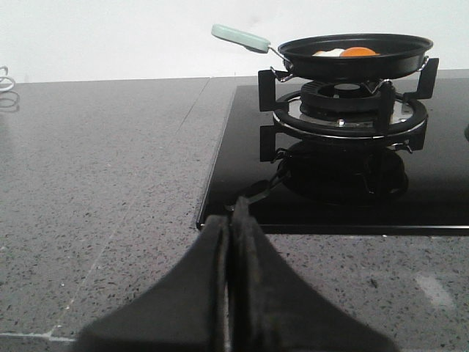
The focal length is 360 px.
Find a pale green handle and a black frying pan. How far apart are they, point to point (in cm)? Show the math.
Pale green handle: pixel (254, 43), depth ≈ 37.8 cm
Black frying pan: pixel (401, 58), depth ≈ 33.9 cm
Offset in the image plane ≈ 13.8 cm
Depth offset = 37.8 − 33.9 = 3.9 cm
Straight-line distance = √(offset in the image plane² + depth offset²) = √(13.8² + 3.9²) = 14.3 cm
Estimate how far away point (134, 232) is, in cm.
25.8
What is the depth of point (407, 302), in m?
0.193
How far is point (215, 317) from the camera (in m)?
0.065
